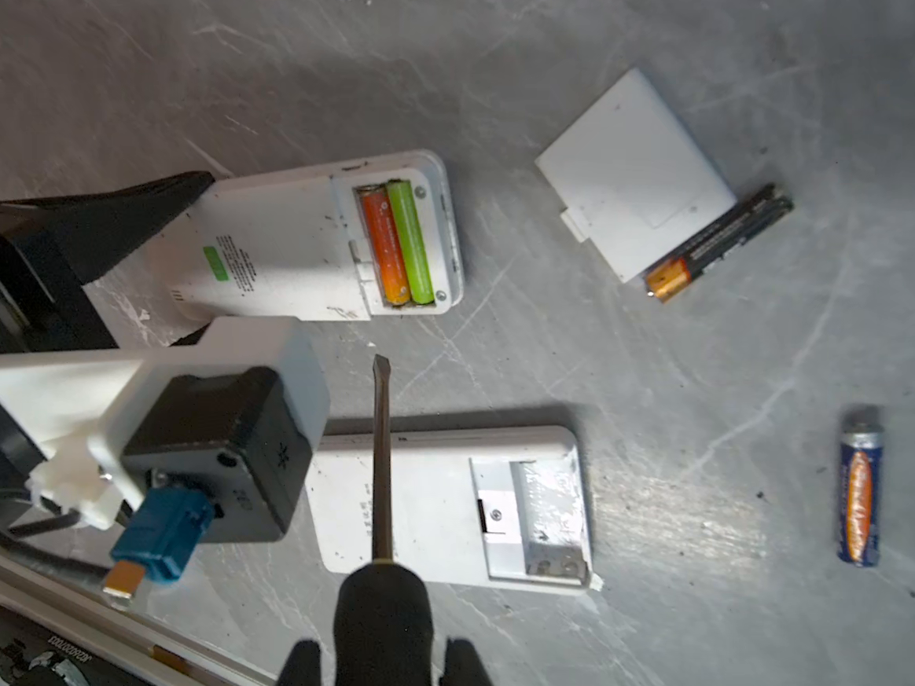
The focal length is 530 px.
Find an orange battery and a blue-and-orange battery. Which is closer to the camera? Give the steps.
Orange battery: at (370, 194), depth: about 18.4 cm
Blue-and-orange battery: at (863, 433), depth: about 15.8 cm
Depths: 15.8 < 18.4
Answer: blue-and-orange battery
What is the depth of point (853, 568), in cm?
17.6
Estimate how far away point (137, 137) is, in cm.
25.8
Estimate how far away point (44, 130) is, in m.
0.28
